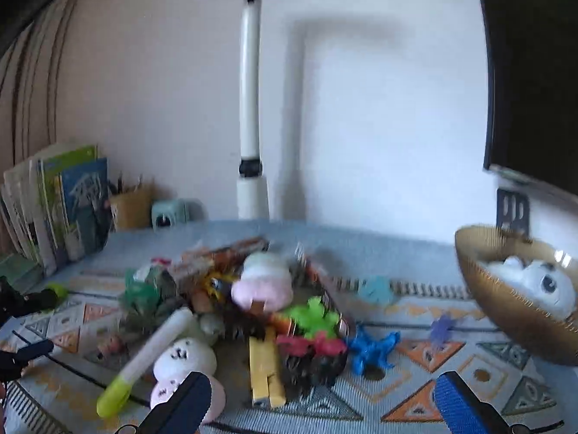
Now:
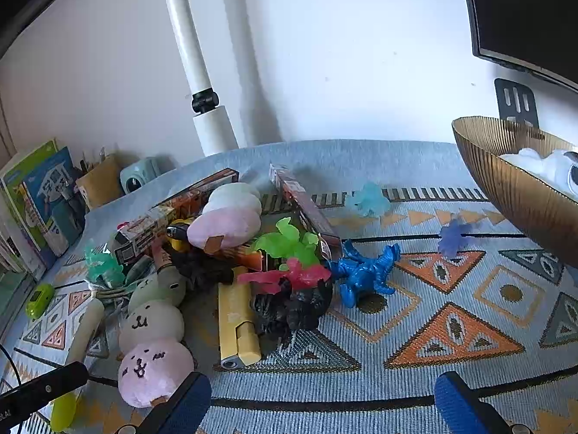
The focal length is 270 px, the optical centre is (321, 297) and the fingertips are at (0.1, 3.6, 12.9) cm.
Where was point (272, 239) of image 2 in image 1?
[302, 312]
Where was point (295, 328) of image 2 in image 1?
[316, 384]
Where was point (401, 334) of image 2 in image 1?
[395, 398]
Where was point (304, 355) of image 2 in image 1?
[320, 406]
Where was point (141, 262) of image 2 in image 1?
[175, 300]
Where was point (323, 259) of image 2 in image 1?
[340, 335]
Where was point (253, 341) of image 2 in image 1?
[280, 389]
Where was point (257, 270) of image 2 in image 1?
[285, 333]
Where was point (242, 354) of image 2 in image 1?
[272, 398]
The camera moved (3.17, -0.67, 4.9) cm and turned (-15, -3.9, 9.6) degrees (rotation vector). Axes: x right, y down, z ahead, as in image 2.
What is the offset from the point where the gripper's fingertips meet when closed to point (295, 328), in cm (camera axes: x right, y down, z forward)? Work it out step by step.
Same point in image 1: (316, 384)
Lens distortion: small
With the camera's turn undone = (316, 384) rotated by (15, 3.9, -9.6) degrees = (342, 309)
Disparity in x = 342 - 295 = 47 px
Pixels from centre = 342 - 321 = 21 px
Depth = (focal length * move right - pixels from centre * move ahead) / disparity = (270 * 3.17 - 21 * 4.9) / 47 = (855.9 - 102.9) / 47 = 753 / 47 = 16.0 cm
Right of the camera = (x - centre x) * depth / focal length = (295 - 321) * 16.0 / 270 = -1.5 cm
Down from the camera = (y - centre y) * depth / focal length = (328 - 297) * 16.0 / 270 = 1.8 cm
From the fingertips = (right, down, depth) - fingertips = (-1.5, 1.8, 16.0) - (0.1, 3.6, 12.9) = (-1.6, -1.8, 3.1) cm
Is that point where the fingertips would close? no
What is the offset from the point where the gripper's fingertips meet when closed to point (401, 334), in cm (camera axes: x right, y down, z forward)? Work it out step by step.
Same point in image 1: (395, 398)
Lens distortion: too large to triangulate
Depth by eye: about 15.3 cm
Right of the camera: about 4.7 cm
Down from the camera: about 2.2 cm
From the fingertips = (right, down, depth) - fingertips = (4.7, 2.2, 15.3) - (0.1, 3.6, 12.9) = (4.6, -1.4, 2.4) cm
Is that point where the fingertips would close? no
